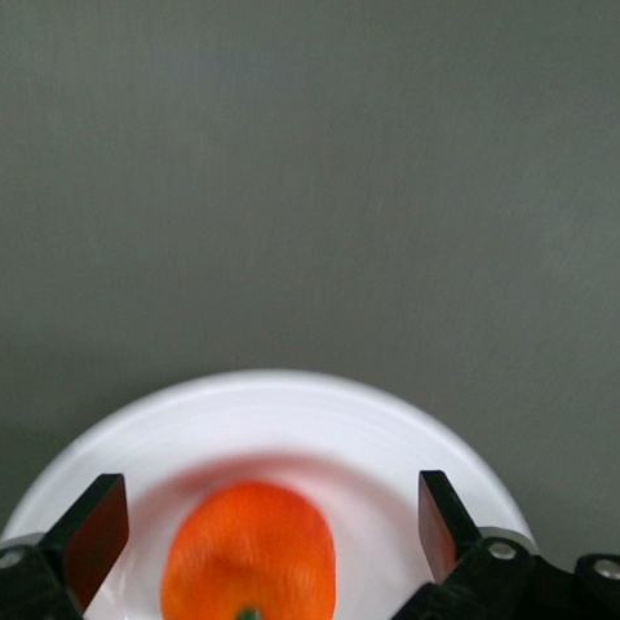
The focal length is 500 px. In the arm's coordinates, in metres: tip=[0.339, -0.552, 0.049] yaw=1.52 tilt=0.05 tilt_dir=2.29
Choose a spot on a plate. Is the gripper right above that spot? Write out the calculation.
Plate: at (323, 435)
Going straight down, the gripper lands at: (277, 471)
Error right in the picture ≈ 0.017 m
Error up in the picture ≈ 0.015 m
Picture right, in the arm's axes = (cos(yaw), sin(yaw)) = (cos(1.52), sin(1.52)) = (0.051, 0.999)
Picture up, in the arm's axes = (-sin(yaw), cos(yaw)) = (-0.999, 0.051)
Move = error right · picture right + error up · picture up = 0.017 · (0.051, 0.999) + 0.015 · (-0.999, 0.051) = (-0.014, 0.018) m
Goal = tip + move = (0.339, -0.552) + (-0.014, 0.018) = (0.325, -0.534) m
Distance to move = √((-0.014)² + 0.018²) = 0.023 m
Lined up (within 0.02 m)? 0.023 ≥ 0.02, so no
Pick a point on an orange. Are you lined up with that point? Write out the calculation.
Orange: at (252, 554)
Going straight down, the gripper lands at: (277, 471)
Error right in the picture ≈ -0.008 m
Error up in the picture ≈ -0.016 m
Picture right, in the arm's axes = (cos(yaw), sin(yaw)) = (cos(1.52), sin(1.52)) = (0.051, 0.999)
Picture up, in the arm's axes = (-sin(yaw), cos(yaw)) = (-0.999, 0.051)
Move = error right · picture right + error up · picture up = -0.008 · (0.051, 0.999) + (-0.016) · (-0.999, 0.051) = (0.016, -0.009) m
Goal = tip + move = (0.339, -0.552) + (0.016, -0.009) = (0.355, -0.561) m
Distance to move = √(0.016² + (-0.009)²) = 0.018 m
Lined up (within 0.02 m)? 0.018 < 0.02, so yes
